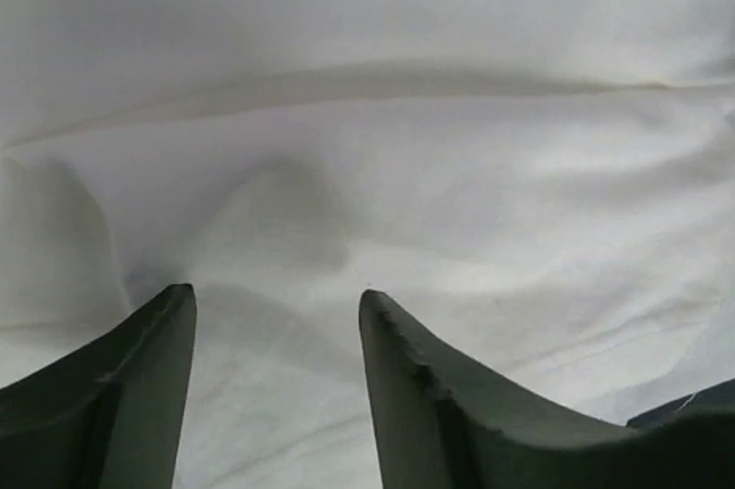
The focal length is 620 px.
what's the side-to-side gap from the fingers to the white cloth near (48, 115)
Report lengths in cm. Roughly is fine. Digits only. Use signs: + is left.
4
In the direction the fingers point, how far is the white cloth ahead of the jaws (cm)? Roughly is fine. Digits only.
1
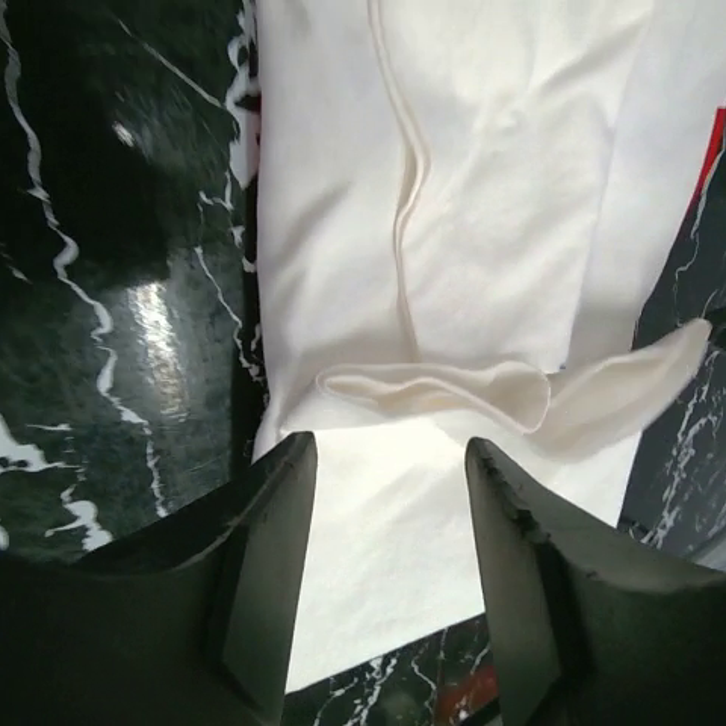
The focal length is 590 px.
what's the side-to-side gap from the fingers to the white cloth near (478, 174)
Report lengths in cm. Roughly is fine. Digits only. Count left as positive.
-3
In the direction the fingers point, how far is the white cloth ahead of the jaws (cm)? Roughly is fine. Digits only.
11
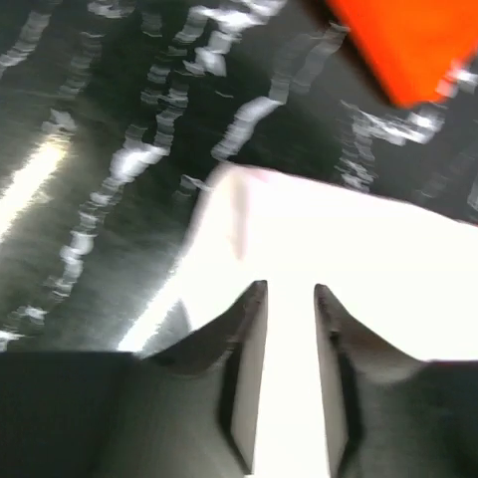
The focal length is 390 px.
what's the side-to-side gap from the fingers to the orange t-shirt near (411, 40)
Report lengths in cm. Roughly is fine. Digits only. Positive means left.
-7
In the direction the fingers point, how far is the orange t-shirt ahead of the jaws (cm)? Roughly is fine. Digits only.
16
